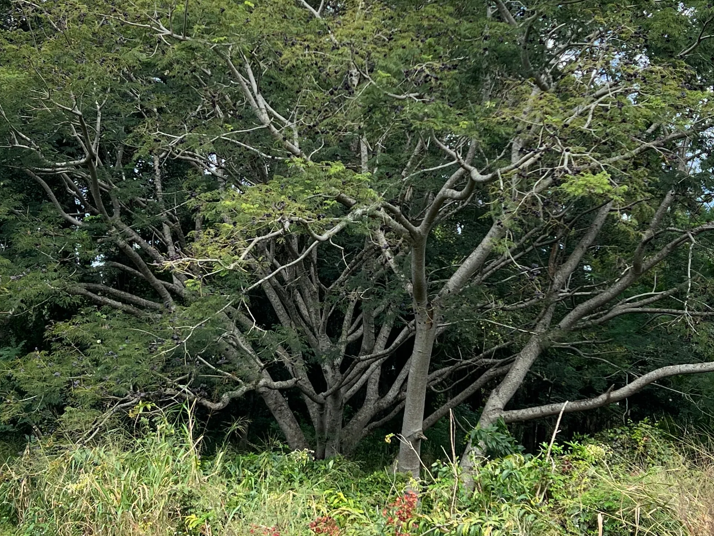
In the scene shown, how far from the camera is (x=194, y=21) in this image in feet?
34.0

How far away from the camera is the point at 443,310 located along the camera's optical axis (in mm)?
10755

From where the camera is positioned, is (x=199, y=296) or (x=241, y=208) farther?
(x=199, y=296)

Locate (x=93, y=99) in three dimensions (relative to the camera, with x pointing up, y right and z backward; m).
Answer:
(2.05, -3.20, -10.64)

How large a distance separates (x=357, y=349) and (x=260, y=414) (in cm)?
204

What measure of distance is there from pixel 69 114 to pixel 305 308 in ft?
13.4

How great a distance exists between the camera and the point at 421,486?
639cm

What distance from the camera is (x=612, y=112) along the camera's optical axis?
8683mm

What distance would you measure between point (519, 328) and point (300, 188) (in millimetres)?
4580

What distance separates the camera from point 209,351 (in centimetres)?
1054

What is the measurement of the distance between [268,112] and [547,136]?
345 centimetres

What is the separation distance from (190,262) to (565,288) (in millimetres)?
6101

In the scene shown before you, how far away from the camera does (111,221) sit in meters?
11.7

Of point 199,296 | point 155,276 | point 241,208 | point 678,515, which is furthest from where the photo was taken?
point 155,276

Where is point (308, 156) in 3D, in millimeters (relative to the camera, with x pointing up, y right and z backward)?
(1299, -560, -10126)

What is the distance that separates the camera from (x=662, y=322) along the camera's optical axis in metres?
12.5

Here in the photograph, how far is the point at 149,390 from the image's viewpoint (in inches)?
400

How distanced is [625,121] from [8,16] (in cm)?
1066

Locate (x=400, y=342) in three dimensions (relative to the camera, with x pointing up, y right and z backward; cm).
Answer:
(-107, 64, -1233)

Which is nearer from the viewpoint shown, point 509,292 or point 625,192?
point 625,192

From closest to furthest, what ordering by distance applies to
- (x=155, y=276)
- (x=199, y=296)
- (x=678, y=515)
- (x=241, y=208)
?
(x=678, y=515) → (x=241, y=208) → (x=199, y=296) → (x=155, y=276)

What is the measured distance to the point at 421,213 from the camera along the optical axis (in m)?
11.9

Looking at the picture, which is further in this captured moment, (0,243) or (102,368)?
(0,243)
